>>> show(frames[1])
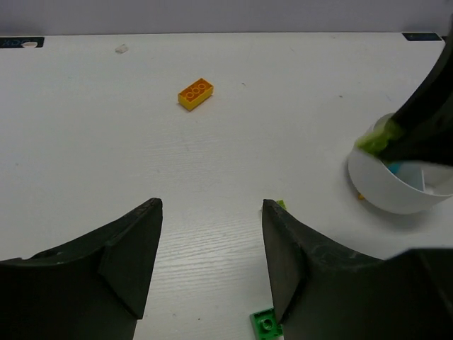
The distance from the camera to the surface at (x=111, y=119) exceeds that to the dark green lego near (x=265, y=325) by 15 cm.
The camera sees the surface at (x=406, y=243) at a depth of 43 cm.
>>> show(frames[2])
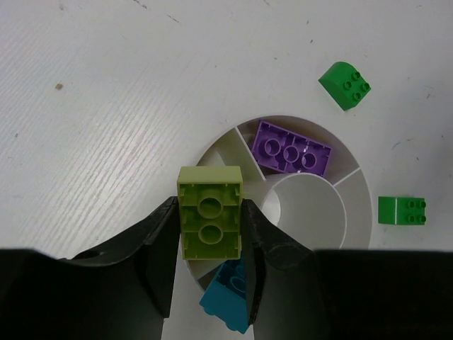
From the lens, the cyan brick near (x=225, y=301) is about 16 cm away.
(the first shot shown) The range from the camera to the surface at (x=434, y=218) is 46 cm.
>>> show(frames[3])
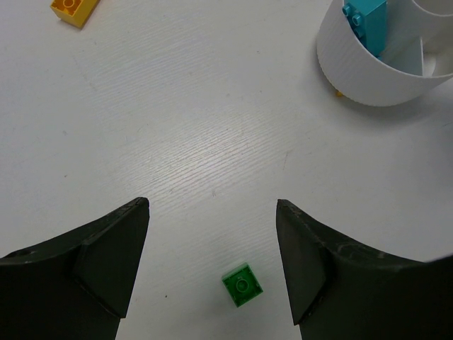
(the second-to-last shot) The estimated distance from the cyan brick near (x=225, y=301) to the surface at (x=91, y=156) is 18 cm.
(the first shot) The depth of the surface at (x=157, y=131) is 49 cm.
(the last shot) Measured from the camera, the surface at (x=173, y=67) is 35 cm away.
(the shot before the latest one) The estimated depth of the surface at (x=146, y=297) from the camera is 8 cm.
